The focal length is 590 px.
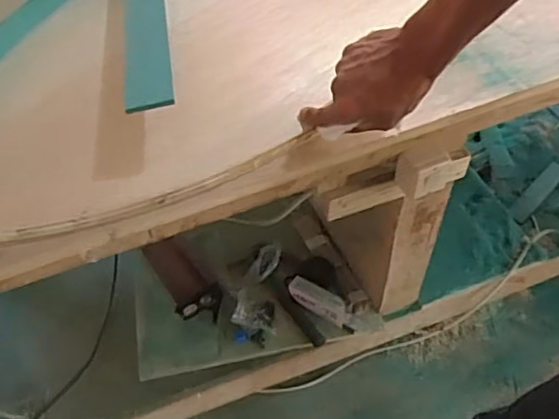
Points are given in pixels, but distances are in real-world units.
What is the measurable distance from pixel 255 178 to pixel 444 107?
233mm

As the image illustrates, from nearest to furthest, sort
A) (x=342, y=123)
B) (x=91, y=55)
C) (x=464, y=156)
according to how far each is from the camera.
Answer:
(x=342, y=123) → (x=91, y=55) → (x=464, y=156)

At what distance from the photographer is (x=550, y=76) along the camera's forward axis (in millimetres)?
711

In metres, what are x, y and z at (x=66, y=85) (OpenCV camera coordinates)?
(-0.257, -0.149, 0.700)

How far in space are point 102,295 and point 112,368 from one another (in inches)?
7.98

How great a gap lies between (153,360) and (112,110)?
652mm

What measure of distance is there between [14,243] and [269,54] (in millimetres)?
376

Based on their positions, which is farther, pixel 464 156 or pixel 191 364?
pixel 191 364

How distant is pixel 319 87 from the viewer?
69.7 cm

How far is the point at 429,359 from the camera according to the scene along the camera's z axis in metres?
1.326

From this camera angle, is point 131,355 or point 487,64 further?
point 131,355

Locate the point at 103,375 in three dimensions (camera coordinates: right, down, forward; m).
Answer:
(-0.395, 0.372, 1.286)

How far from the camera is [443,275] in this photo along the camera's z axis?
1207mm

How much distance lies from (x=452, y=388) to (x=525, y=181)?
0.634 m

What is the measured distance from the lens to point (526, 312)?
142.9 centimetres

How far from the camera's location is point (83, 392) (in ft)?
4.047

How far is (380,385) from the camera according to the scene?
1300 millimetres

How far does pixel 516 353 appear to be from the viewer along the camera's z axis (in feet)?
4.398

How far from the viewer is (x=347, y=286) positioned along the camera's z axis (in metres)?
1.235

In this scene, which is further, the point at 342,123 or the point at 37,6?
the point at 37,6

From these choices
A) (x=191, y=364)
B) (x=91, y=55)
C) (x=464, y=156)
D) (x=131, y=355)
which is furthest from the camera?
(x=131, y=355)

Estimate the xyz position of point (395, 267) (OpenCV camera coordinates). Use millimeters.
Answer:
(207, 104, 1064)

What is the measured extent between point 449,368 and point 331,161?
0.834 m
